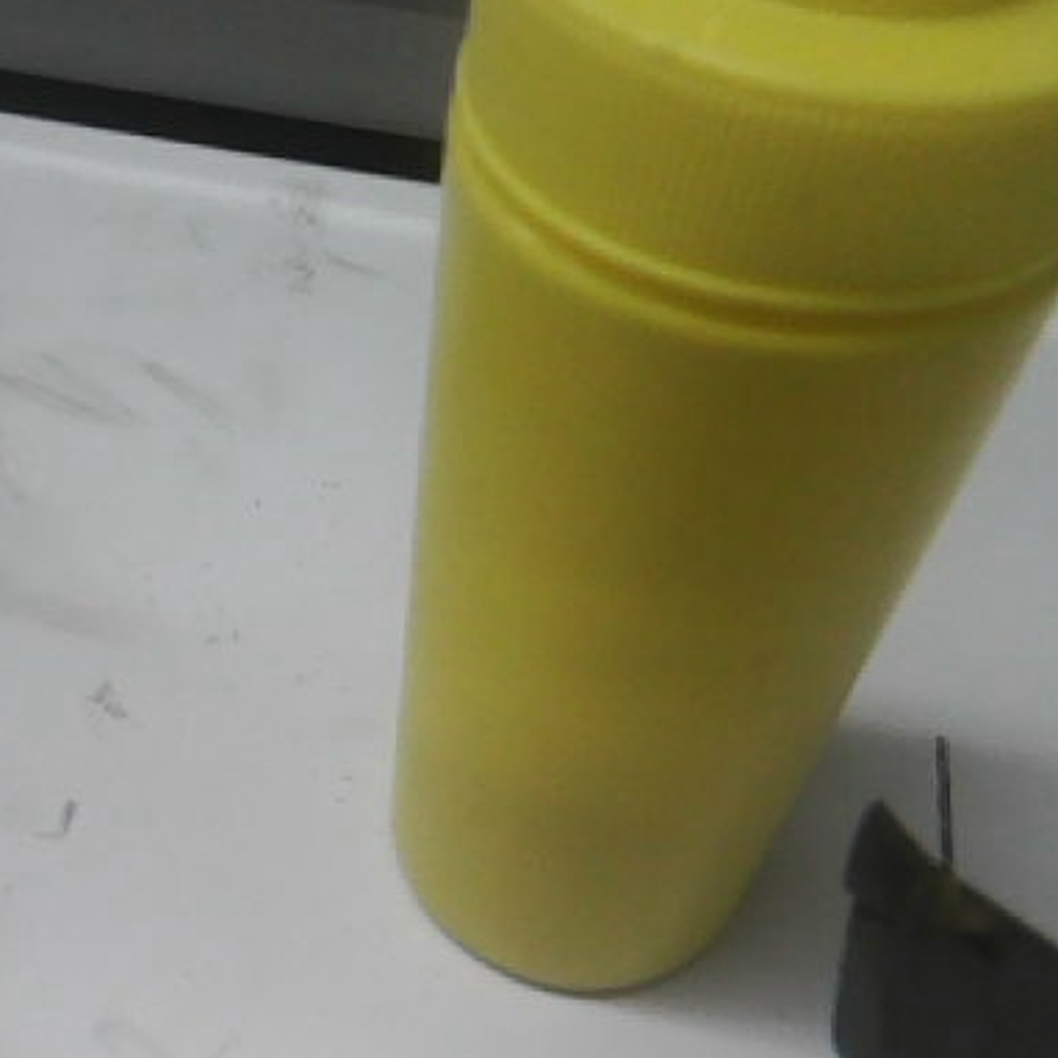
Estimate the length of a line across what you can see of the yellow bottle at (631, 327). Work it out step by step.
Actual span: about 6.0 cm
Edge pixels: (444, 223), (947, 503)
Span in pixels = sqrt((947 - 444)^2 + (503 - 223)^2) = 576 px
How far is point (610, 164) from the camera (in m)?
0.114
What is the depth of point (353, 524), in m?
0.291
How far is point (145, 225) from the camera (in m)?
0.351
